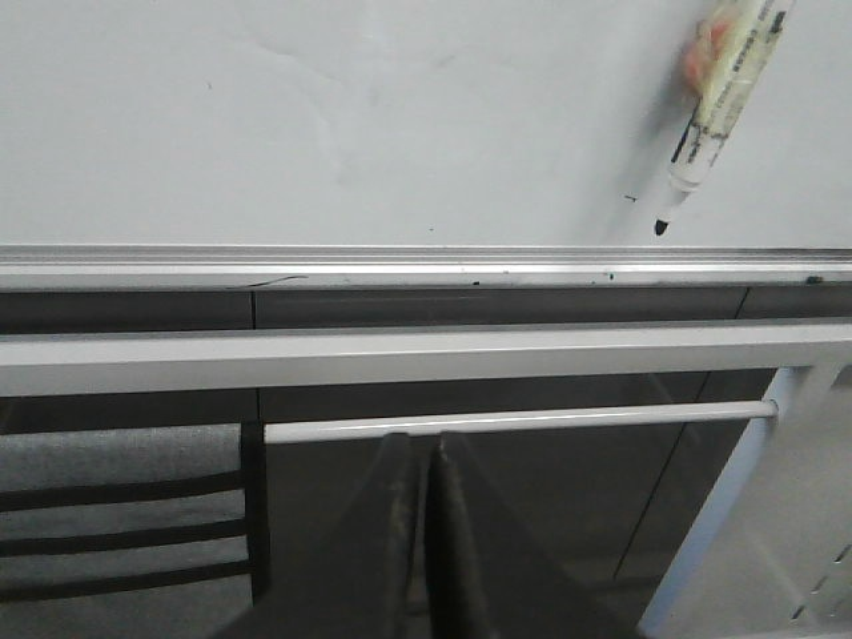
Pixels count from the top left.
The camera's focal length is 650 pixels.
offset from gripper axis to the board at (334,120) (m):
0.031 to the left, 0.047 up
fingertip approach distance the board at (334,120) (m):
0.148
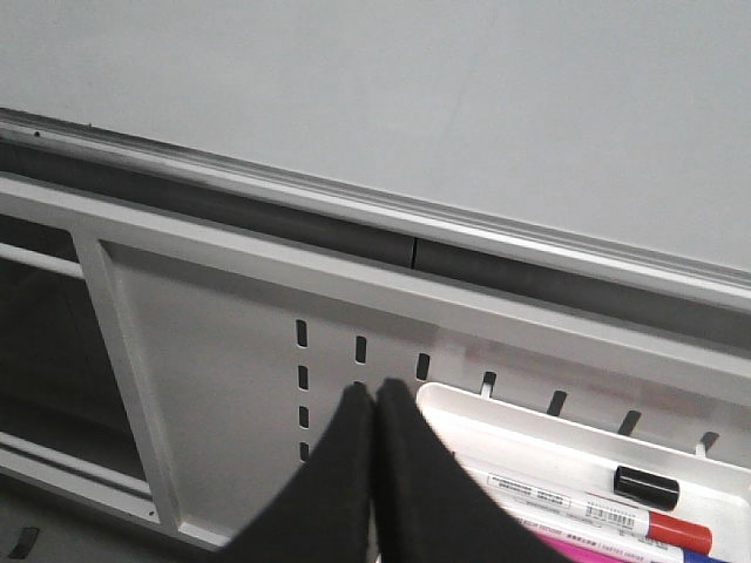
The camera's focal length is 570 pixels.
offset from gripper axis to the white tray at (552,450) (m):
0.103 to the right, 0.149 down
fingertip approach distance the white tray (m):
0.181
